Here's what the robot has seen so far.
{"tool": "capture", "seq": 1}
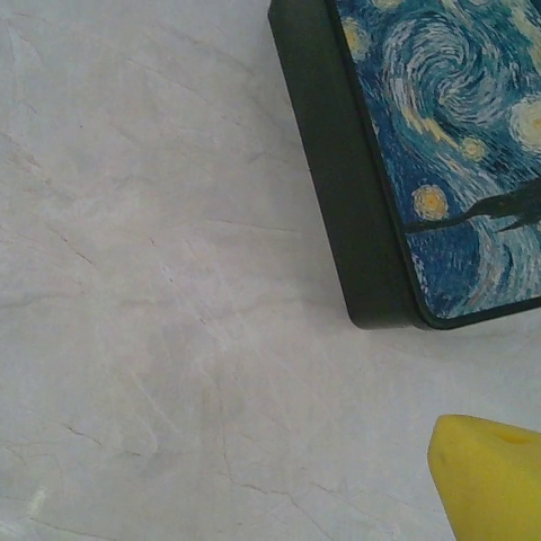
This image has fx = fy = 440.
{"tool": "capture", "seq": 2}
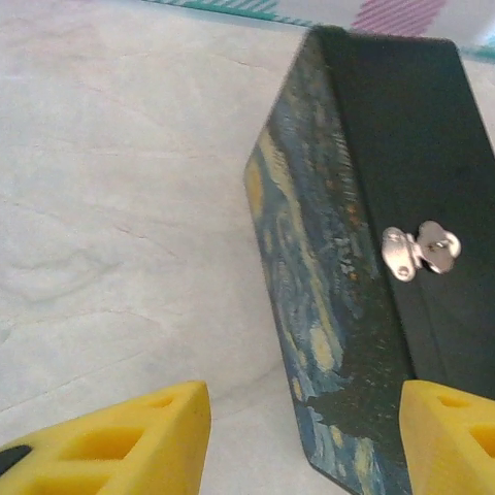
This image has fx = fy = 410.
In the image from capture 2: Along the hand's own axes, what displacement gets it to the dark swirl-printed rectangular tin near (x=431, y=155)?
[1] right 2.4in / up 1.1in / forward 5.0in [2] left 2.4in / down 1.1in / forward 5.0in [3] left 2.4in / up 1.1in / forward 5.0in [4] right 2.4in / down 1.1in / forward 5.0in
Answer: [1] right 2.4in / up 1.1in / forward 5.0in
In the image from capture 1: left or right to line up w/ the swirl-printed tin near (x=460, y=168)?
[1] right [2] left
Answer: [1] right
